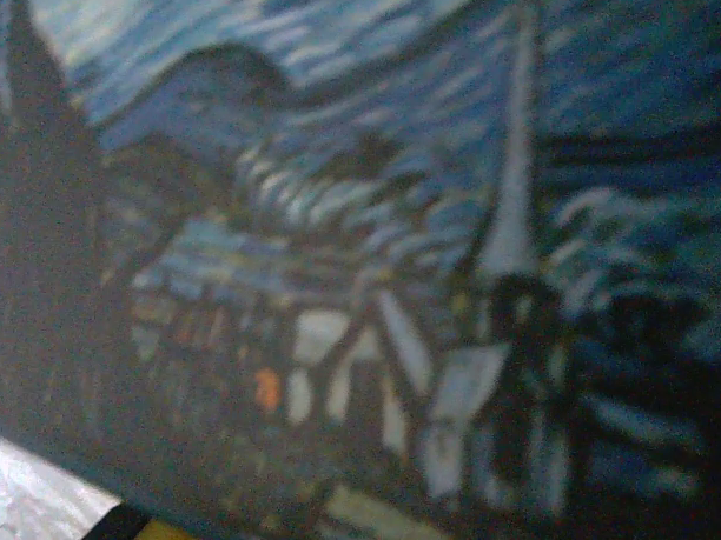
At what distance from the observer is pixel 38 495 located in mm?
265

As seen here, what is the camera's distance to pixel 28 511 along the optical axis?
27.5 centimetres

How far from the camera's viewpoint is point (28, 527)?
279 millimetres

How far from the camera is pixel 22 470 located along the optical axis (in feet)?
0.876
